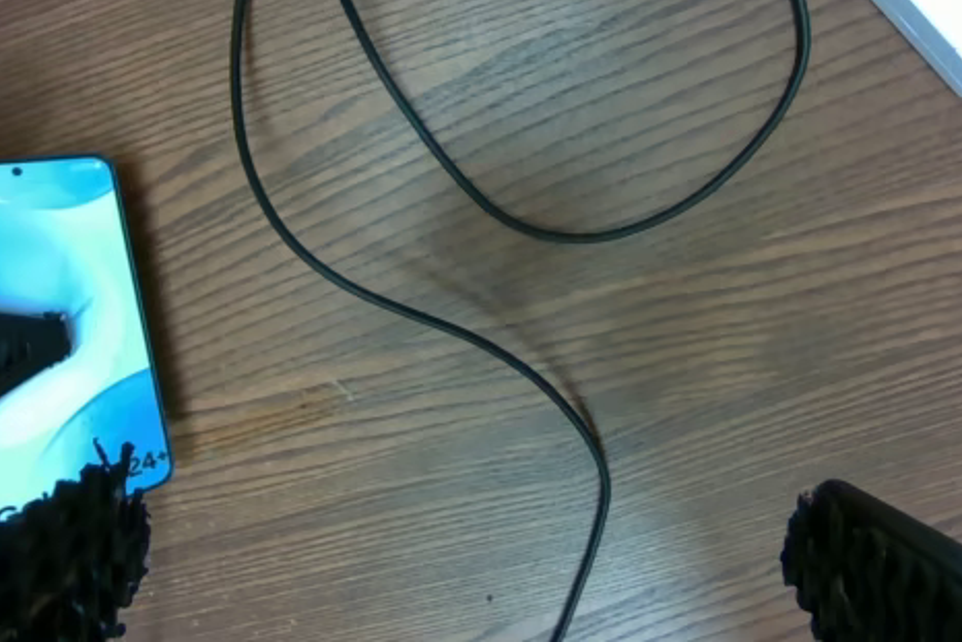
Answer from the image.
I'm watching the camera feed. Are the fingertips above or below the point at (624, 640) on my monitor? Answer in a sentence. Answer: The fingertips appear above the point at (624, 640) in the picture.
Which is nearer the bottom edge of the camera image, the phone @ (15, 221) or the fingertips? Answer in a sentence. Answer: The fingertips are closer to the bottom edge than the phone @ (15, 221).
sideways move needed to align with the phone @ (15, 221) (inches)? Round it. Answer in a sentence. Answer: The off-center distance of the phone @ (15, 221) from the gripper centerline is 9 in to the left.
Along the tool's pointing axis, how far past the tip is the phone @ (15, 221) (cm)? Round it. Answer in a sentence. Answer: The axial distance from the jaws to the phone @ (15, 221) is 22 cm.
